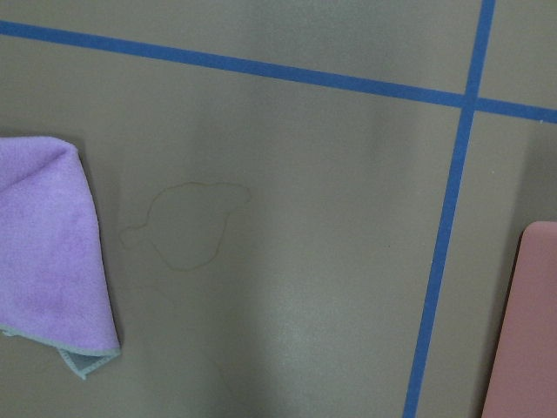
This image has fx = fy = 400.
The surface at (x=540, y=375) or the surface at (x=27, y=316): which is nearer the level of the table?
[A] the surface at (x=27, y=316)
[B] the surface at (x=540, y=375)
A
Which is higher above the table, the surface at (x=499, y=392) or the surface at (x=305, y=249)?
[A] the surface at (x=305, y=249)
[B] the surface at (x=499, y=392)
B
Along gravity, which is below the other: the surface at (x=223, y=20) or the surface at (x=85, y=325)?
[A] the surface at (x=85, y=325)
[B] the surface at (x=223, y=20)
B
